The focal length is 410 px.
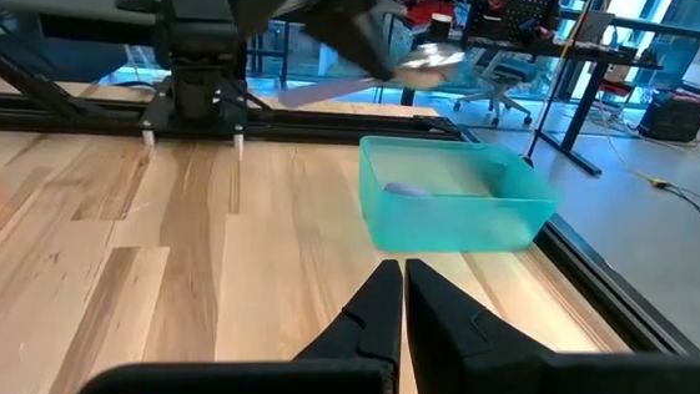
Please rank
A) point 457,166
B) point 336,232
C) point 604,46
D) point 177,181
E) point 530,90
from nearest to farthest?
point 336,232, point 177,181, point 457,166, point 604,46, point 530,90

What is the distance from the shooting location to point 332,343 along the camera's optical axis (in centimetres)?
6.2

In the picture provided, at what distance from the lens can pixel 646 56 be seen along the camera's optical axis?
8.276 feet

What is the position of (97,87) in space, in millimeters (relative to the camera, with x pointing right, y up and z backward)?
(-386, 167, -636)

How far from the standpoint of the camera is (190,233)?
1.211 ft

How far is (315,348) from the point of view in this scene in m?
0.061

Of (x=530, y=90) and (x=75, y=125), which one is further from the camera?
(x=530, y=90)

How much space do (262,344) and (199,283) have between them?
7.8 cm

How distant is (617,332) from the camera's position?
1.074 ft

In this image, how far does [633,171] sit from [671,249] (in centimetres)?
105.7

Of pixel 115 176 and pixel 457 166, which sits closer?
pixel 115 176

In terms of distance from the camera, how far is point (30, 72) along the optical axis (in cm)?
46.4

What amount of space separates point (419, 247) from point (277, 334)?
0.160m

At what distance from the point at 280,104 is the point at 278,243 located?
13.23 inches

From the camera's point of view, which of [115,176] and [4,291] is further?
[115,176]

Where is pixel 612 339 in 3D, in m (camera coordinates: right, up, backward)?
(0.217, -0.118, -0.321)

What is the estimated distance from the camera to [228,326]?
28.8 centimetres

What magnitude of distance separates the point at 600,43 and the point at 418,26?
1.206 m

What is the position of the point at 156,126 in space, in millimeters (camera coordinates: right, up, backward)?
(-234, 85, -500)

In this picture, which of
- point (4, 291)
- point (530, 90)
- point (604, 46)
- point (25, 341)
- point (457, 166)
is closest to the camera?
point (25, 341)

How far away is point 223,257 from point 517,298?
0.847ft

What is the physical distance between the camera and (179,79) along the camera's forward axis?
19.57 inches

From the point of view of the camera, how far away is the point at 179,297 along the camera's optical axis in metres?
0.305
